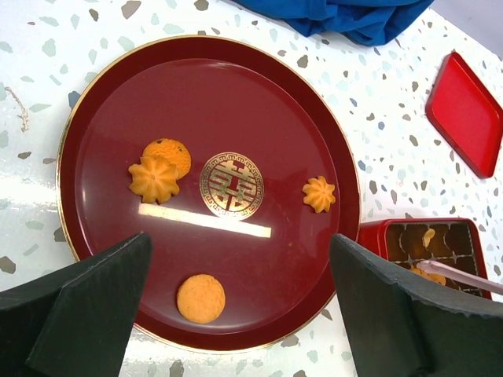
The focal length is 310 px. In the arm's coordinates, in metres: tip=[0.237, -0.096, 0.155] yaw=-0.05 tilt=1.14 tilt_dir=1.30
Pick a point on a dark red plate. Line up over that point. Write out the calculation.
Dark red plate: pixel (215, 94)
Spot straight below the gripper: (175, 254)
Offset right in the image ≈ 0.030 m
Offset up in the image ≈ 0.166 m
Image right, in the arm's axes = (cos(yaw), sin(yaw)) = (cos(-0.05), sin(-0.05)) = (0.999, -0.050)
Image up, in the arm's axes = (-sin(yaw), cos(yaw)) = (0.050, 0.999)
Move = offset right · image right + offset up · image up = 0.030 · (0.999, -0.050) + 0.166 · (0.050, 0.999) = (0.038, 0.164) m
New position = tip + move = (0.237, -0.096) + (0.038, 0.164) = (0.275, 0.068) m
Length of the move = √(0.038² + 0.164²) = 0.168 m
Lined up before the move (within 0.02 m)? 0.168 ≥ 0.02, so no
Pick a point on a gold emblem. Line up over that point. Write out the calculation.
Gold emblem: pixel (231, 182)
Spot straight below the gripper: (175, 254)
Offset right in the image ≈ 0.051 m
Offset up in the image ≈ 0.073 m
Image right, in the arm's axes = (cos(yaw), sin(yaw)) = (cos(-0.05), sin(-0.05)) = (0.999, -0.050)
Image up, in the arm's axes = (-sin(yaw), cos(yaw)) = (0.050, 0.999)
Move = offset right · image right + offset up · image up = 0.051 · (0.999, -0.050) + 0.073 · (0.050, 0.999) = (0.055, 0.070) m
New position = tip + move = (0.237, -0.096) + (0.055, 0.070) = (0.292, -0.026) m
Length of the move = √(0.055² + 0.070²) = 0.089 m
Lined up before the move (within 0.02 m)? 0.089 ≥ 0.02, so no
